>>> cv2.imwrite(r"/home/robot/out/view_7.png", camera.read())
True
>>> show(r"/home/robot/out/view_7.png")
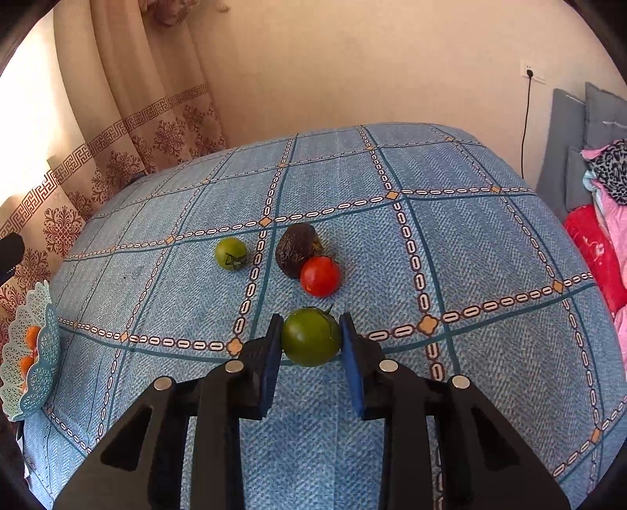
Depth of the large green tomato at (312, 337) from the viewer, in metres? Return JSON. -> {"result_m": 0.104}
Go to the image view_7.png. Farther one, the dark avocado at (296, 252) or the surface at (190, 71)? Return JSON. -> {"result": "surface at (190, 71)"}
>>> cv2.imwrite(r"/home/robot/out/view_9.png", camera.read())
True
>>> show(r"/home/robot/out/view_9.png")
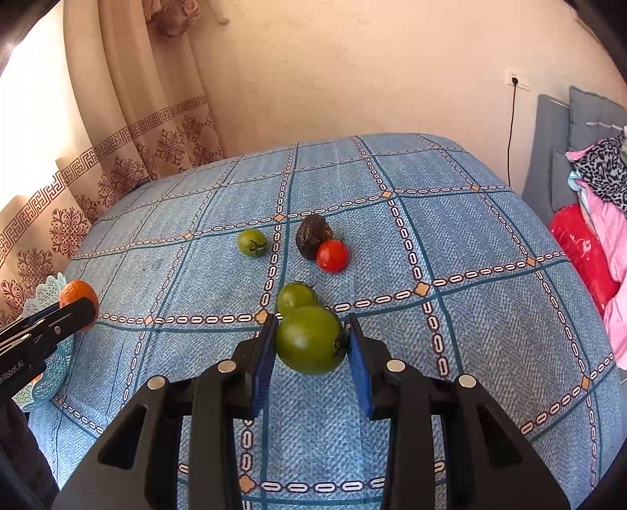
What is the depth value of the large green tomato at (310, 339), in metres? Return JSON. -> {"result_m": 0.099}
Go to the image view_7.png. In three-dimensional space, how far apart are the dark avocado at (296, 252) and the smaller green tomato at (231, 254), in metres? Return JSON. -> {"result_m": 0.059}
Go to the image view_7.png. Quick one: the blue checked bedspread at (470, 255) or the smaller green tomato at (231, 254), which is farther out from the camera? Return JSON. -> {"result": "smaller green tomato"}
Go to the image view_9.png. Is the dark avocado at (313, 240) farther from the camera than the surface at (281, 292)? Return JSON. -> {"result": true}
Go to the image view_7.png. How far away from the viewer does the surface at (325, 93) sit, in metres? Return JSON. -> {"result_m": 0.839}
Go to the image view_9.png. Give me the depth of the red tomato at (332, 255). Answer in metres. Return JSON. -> {"result_m": 0.195}
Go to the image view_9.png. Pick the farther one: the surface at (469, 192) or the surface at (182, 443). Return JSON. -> {"result": "surface at (469, 192)"}
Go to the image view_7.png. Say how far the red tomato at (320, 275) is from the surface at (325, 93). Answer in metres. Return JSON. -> {"result_m": 0.978}
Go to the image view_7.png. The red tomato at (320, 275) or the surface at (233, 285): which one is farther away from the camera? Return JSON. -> {"result": "surface at (233, 285)"}
